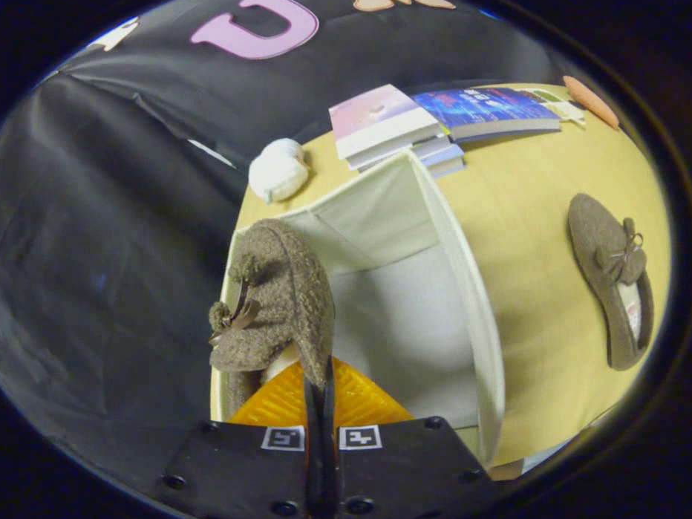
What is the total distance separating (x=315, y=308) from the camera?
13.1 cm

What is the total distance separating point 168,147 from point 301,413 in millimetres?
839

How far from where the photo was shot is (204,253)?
624mm

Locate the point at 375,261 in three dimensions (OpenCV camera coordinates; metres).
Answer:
(0.036, 0.003, 0.297)

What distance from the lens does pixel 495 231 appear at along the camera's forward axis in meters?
0.266

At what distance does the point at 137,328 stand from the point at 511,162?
84.6 cm

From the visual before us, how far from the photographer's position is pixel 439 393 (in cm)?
20.9

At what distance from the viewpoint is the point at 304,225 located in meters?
0.217

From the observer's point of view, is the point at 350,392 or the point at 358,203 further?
the point at 358,203

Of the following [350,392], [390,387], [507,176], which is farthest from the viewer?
[507,176]

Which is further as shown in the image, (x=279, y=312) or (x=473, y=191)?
(x=473, y=191)

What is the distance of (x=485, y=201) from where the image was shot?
28.9 cm

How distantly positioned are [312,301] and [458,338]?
0.181m

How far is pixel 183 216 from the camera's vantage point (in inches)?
22.76

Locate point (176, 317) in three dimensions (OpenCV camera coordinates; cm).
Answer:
(-43.6, 17.0, 50.3)

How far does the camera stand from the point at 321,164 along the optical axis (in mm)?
523

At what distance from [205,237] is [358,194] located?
0.620 meters

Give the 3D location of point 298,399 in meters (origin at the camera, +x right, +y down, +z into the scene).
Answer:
(-0.020, 0.073, 0.092)

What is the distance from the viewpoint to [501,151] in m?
0.299

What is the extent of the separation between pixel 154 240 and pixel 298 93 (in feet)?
2.041

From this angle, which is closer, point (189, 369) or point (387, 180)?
point (387, 180)

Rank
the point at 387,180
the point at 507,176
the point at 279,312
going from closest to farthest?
the point at 279,312 → the point at 387,180 → the point at 507,176

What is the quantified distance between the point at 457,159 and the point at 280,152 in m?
0.345
